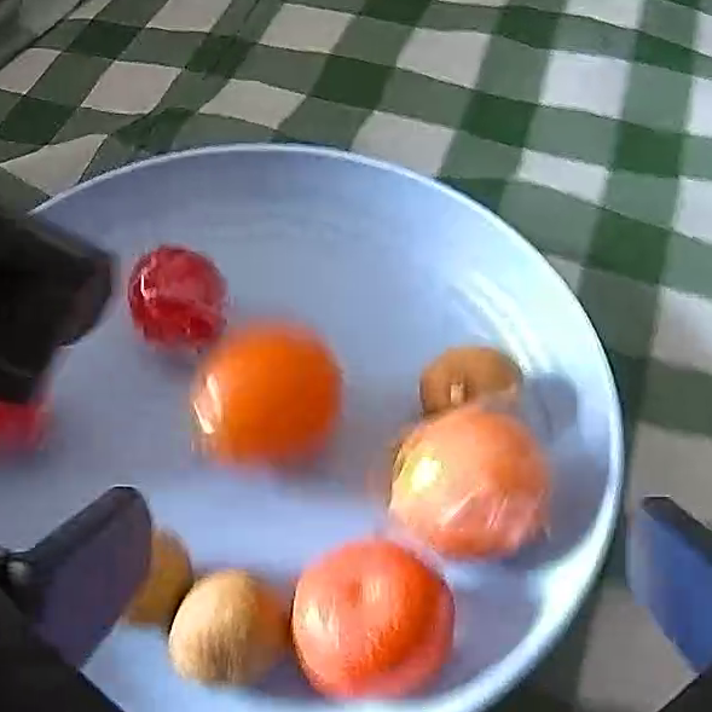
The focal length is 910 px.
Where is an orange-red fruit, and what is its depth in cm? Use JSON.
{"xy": [374, 615], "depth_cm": 18.9}
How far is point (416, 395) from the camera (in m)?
0.255
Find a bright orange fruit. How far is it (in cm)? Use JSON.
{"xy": [271, 410], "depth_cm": 22.7}
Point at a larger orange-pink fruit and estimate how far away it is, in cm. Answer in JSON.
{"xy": [470, 482], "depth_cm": 20.9}
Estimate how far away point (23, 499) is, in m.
0.226
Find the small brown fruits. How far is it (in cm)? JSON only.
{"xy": [229, 627], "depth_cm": 18.9}
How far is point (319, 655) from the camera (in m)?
0.188
